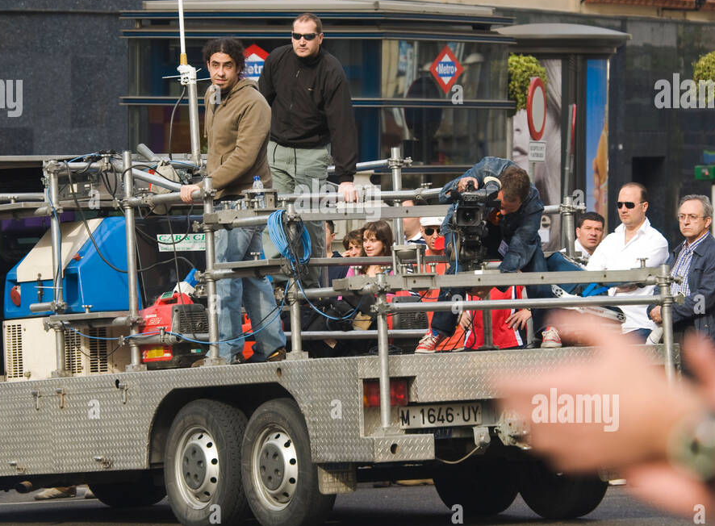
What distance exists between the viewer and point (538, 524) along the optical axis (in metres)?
10.6

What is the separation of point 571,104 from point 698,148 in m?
9.38

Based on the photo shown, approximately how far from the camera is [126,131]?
86.5ft

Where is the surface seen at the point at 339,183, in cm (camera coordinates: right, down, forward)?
(-11, -48, 1119)

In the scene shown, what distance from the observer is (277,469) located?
32.0 ft

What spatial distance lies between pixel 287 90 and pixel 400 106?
517 inches

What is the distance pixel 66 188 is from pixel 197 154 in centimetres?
91

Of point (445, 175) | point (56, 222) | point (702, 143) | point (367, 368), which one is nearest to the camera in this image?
point (367, 368)

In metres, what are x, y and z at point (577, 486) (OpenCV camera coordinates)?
(1.28, 1.30, 10.80)

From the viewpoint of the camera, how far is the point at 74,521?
11840 mm

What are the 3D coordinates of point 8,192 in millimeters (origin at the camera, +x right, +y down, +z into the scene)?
(-2209, -447, 11683)

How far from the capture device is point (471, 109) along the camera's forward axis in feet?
83.6

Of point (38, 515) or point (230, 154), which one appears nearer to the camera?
point (230, 154)

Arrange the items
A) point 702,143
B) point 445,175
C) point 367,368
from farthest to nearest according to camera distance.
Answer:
1. point 702,143
2. point 445,175
3. point 367,368

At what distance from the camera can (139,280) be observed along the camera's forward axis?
11.3 meters

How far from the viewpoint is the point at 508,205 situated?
33.1ft

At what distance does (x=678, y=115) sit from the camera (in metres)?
38.5

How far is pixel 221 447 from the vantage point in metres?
9.96

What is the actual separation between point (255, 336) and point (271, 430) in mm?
885

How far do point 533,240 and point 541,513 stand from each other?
1.84 m

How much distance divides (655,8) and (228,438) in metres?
29.7

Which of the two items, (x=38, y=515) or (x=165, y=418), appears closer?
(x=165, y=418)

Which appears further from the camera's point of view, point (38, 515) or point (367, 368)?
point (38, 515)
